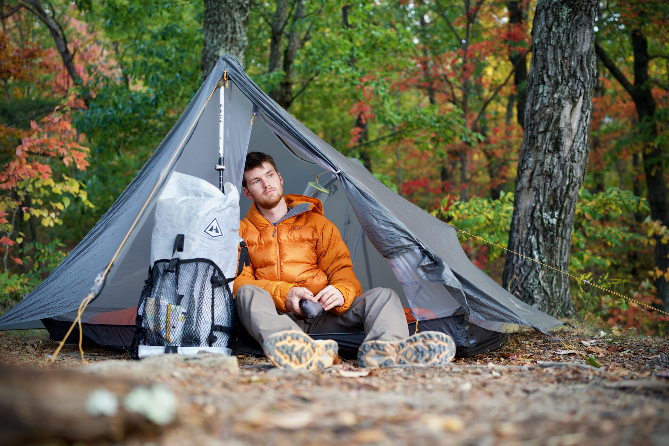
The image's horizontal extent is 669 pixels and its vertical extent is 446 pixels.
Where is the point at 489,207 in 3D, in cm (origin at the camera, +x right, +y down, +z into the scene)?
(189, -19, 537)

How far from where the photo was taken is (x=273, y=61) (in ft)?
24.5

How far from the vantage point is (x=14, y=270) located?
7.89 meters

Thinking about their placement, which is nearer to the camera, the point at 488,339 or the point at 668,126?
the point at 488,339

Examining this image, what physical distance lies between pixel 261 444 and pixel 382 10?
459 inches

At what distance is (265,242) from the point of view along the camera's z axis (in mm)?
2955

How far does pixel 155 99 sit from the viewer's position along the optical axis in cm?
625

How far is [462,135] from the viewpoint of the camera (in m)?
6.81

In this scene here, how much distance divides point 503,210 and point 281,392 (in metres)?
4.36

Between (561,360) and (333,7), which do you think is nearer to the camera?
(561,360)

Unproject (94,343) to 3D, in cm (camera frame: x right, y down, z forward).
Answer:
(-174, 87, 320)

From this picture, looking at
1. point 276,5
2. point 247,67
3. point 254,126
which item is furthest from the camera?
point 247,67

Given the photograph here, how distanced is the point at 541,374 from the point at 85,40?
12.9 metres

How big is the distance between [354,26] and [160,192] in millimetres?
6864

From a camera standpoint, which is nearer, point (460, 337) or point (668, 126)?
point (460, 337)

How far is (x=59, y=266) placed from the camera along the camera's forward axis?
310 centimetres

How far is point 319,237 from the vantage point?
3008 mm

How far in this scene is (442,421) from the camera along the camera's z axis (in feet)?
4.02

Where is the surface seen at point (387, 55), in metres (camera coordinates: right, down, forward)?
(0.93, -2.91, 7.67)

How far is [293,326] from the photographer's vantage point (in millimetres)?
2303

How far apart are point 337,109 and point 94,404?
9.99 m

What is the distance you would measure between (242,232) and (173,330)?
2.75ft

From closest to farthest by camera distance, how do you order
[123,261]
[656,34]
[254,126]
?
1. [123,261]
2. [254,126]
3. [656,34]
